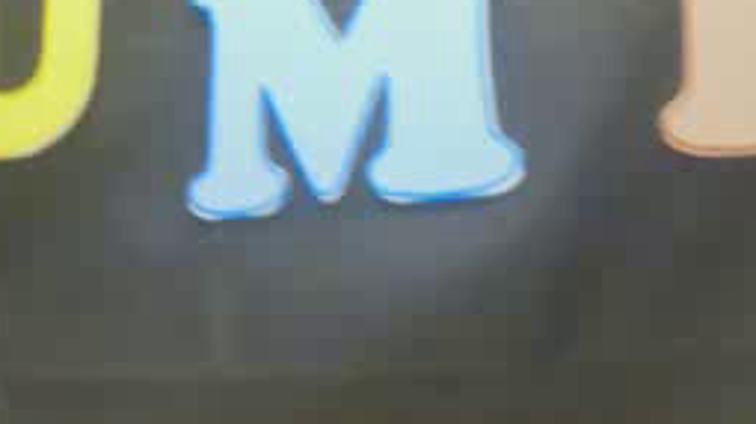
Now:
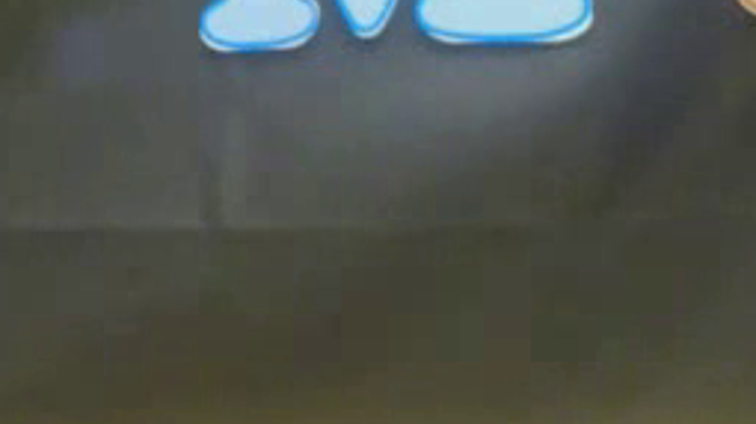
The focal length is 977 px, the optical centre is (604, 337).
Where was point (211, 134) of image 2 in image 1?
[202, 293]
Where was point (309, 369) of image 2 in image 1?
out of view
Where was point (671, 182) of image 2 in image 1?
[623, 319]
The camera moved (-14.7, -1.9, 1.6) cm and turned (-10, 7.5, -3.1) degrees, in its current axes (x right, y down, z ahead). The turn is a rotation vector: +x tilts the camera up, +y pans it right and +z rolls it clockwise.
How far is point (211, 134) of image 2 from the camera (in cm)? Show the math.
Match in image 1: (202, 293)
Lens distortion: too large to triangulate
Depth by eye: about 79.5 cm
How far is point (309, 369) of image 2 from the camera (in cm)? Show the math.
Match in image 1: out of view, so can't triangulate
Depth by eye: about 85.7 cm
